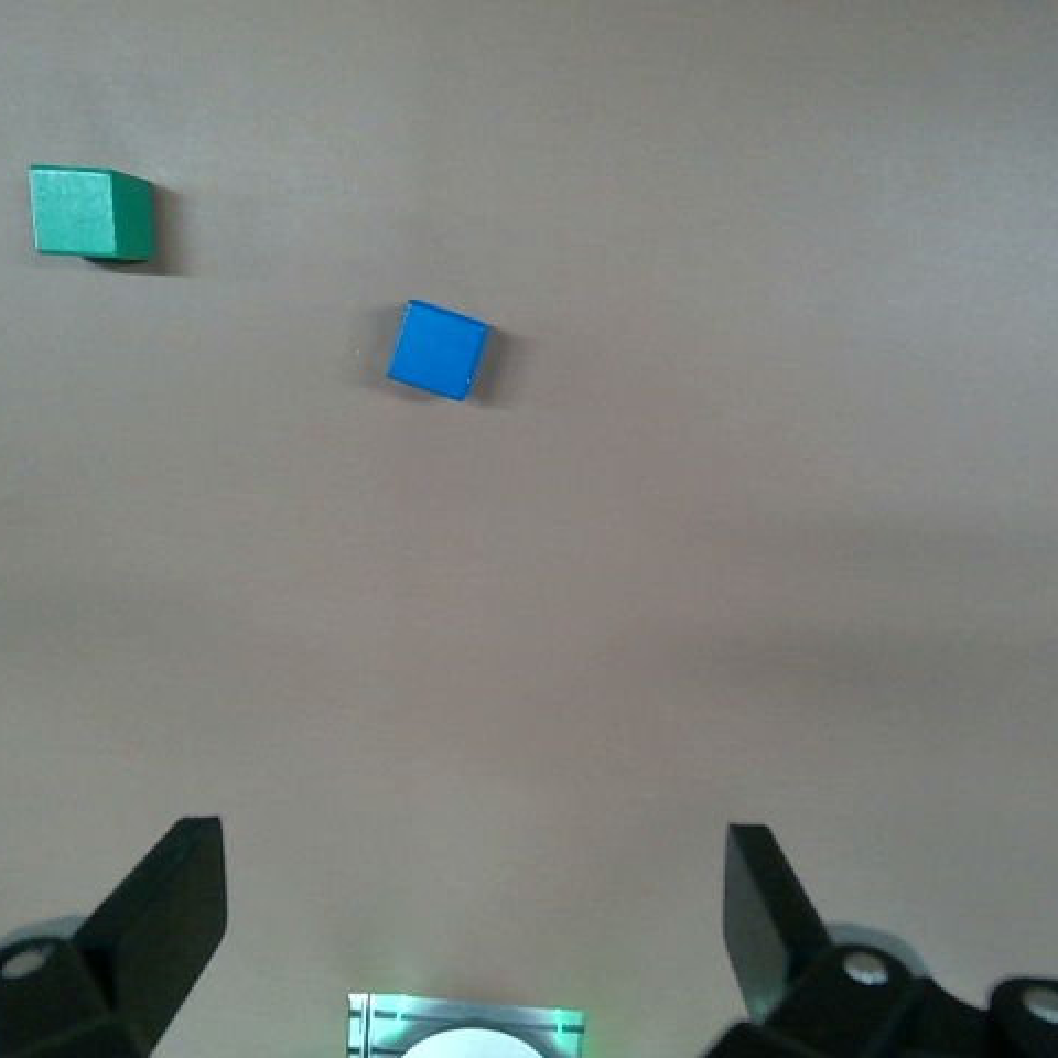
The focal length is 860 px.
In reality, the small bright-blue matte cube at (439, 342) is 0.051 meters wide.
